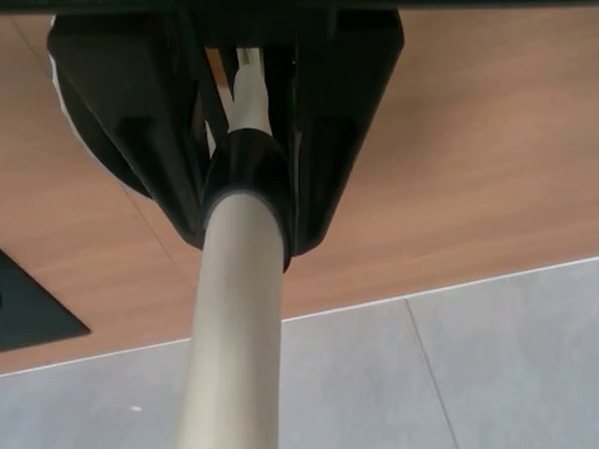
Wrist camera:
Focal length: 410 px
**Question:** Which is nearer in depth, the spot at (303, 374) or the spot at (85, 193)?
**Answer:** The spot at (85, 193)

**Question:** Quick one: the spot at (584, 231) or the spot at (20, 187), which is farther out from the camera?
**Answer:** The spot at (584, 231)

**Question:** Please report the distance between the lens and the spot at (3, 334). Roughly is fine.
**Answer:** 479 millimeters

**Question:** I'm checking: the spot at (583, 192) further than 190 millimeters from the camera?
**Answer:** Yes

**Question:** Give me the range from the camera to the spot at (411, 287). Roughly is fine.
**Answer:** 559 millimeters

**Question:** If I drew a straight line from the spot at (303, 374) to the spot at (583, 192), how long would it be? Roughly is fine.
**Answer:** 398 millimeters

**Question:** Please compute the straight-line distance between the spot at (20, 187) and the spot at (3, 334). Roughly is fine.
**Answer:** 252 millimeters

